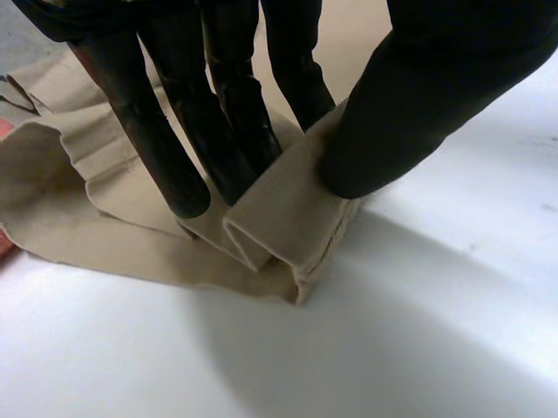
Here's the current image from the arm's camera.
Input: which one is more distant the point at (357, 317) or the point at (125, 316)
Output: point at (125, 316)
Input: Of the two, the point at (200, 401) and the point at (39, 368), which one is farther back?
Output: point at (39, 368)
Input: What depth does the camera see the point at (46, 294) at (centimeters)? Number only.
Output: 18.3
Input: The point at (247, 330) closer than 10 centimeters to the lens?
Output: no
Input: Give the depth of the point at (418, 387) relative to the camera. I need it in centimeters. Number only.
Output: 12.1
